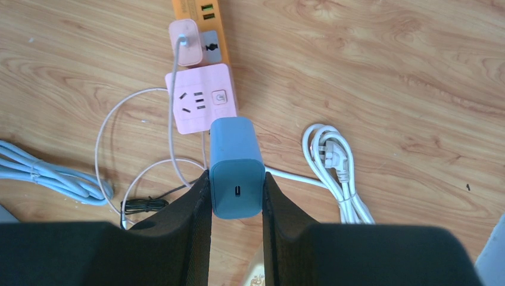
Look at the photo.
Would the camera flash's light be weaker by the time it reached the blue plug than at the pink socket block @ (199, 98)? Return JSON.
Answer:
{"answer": "no"}
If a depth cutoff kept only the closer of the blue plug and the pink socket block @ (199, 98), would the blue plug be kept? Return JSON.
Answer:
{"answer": "yes"}
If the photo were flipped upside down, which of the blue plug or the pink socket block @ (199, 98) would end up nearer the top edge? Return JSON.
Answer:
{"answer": "the blue plug"}
